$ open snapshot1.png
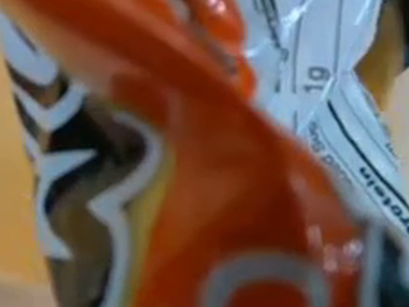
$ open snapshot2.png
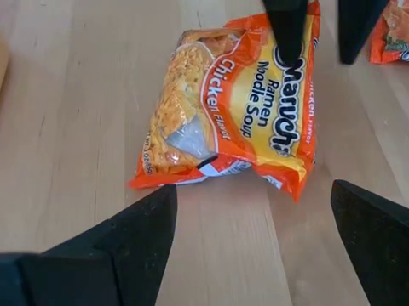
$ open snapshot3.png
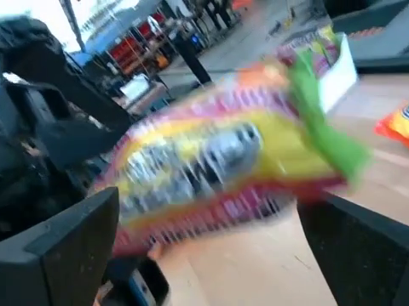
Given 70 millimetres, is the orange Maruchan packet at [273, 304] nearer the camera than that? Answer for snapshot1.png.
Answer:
Yep.
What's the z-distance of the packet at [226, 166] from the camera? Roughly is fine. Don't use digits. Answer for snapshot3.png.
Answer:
Ninety-six millimetres.
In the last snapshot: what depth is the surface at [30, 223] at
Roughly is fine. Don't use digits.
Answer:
One hundred sixty-two millimetres.
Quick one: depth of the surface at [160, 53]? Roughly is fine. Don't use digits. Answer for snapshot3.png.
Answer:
Four thousand six hundred five millimetres.
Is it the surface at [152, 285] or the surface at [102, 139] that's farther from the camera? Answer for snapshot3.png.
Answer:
The surface at [152, 285].
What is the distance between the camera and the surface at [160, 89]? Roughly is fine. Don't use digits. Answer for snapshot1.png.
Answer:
Fifty-five millimetres.
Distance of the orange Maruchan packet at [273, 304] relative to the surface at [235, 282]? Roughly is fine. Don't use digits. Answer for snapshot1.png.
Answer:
Four millimetres.
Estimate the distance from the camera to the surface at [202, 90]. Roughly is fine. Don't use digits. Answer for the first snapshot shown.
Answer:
Fifty-four millimetres.
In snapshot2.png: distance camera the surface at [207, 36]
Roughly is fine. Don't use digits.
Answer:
Two hundred one millimetres.
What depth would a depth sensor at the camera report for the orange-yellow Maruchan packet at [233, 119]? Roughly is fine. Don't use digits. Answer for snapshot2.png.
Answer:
One hundred sixty-eight millimetres.
